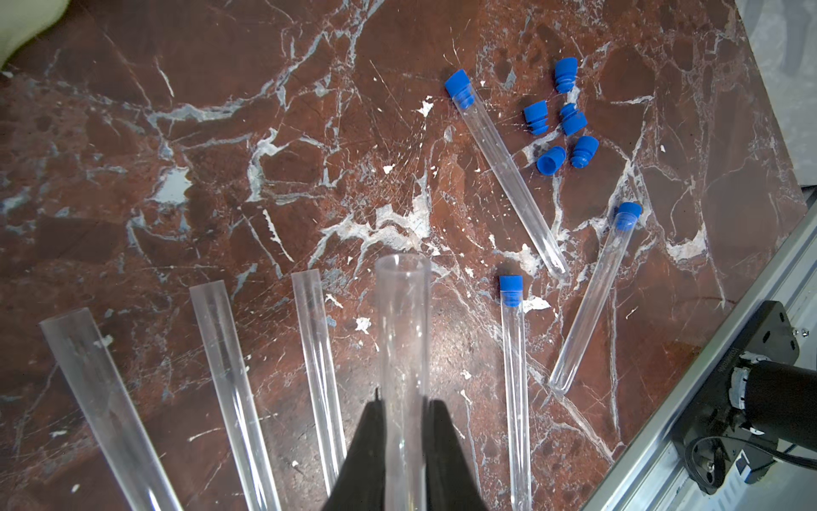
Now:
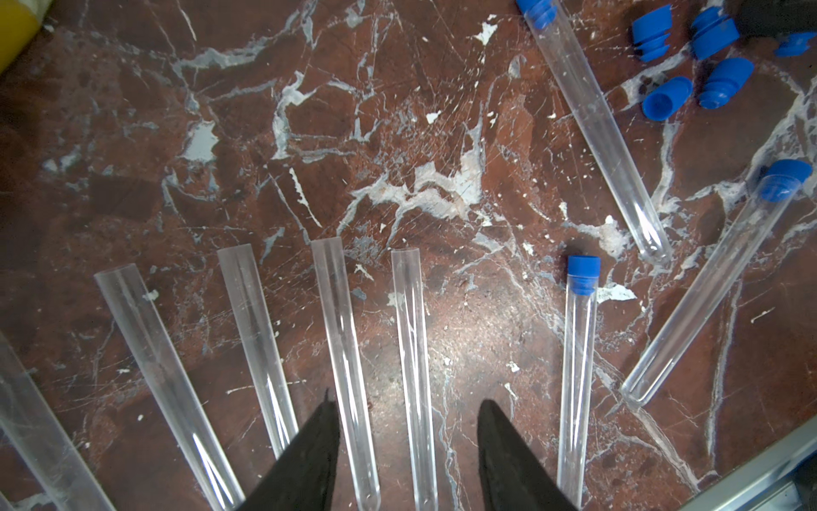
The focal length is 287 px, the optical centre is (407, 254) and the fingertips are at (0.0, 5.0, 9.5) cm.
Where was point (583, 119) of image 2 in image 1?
[499, 173]
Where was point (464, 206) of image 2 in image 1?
[417, 240]
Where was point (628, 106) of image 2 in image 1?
[528, 164]
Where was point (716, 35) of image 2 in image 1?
[575, 120]
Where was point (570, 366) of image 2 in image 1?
[510, 368]
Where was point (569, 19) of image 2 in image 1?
[483, 103]
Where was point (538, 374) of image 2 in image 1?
[486, 379]
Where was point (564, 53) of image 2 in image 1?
[481, 125]
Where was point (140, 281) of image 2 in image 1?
[93, 326]
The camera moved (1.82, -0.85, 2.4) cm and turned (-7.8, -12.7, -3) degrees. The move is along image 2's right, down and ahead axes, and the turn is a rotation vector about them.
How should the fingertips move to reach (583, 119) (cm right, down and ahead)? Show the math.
Match in image 1: (499, 173)
Lens distortion: small
Corrected for the turn = (499, 173) rotated by (7.8, 12.7, 3) degrees = (589, 125)
Disparity in x = 589 - 583 = 6 px, too small to triangulate
Estimated depth ≈ 15.8 cm
Right of the camera ≈ 9.7 cm
Down from the camera ≈ -7.0 cm
Offset = (right, down, depth) - fingertips = (9.7, -7.0, 15.8) - (0.0, 5.0, 9.5) = (9.7, -12.0, 6.3) cm
Is that point where the fingertips would close? no
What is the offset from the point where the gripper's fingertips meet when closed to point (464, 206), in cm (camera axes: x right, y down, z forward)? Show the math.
Match in image 1: (417, 240)
Lens distortion: small
Corrected for the turn = (417, 240) rotated by (7.8, 12.7, 3) degrees = (485, 201)
Disparity in x = 485 - 464 = 21 px
Pixels from centre = 485 - 407 = 78 px
Depth = (focal length · move right - pixels from centre · move ahead) / disparity = (287 · 1.82 - 78 · 2.4) / 21 = (522.34 - 187.2) / 21 = 335.14 / 21 = 16.0 cm
Right of the camera ≈ 3.2 cm
Down from the camera ≈ -2.5 cm
Offset = (right, down, depth) - fingertips = (3.2, -2.5, 16.0) - (0.0, 5.0, 9.5) = (3.2, -7.5, 6.5) cm
Is that point where the fingertips would close? no
